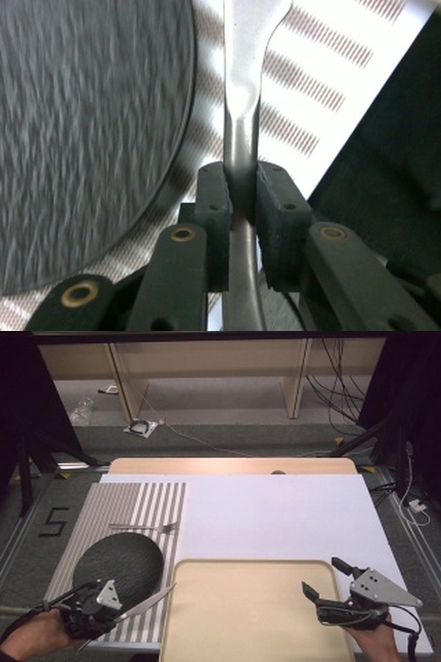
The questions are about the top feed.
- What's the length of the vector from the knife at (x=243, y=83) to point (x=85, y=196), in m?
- About 0.091 m.
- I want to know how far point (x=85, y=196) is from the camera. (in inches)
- About 5.2 in.
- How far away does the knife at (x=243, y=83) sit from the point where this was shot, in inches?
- About 3.3 in.
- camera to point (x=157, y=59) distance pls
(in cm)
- About 12.7 cm.
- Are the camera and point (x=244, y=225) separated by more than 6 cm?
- Yep.
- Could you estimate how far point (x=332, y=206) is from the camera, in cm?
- About 29.2 cm.
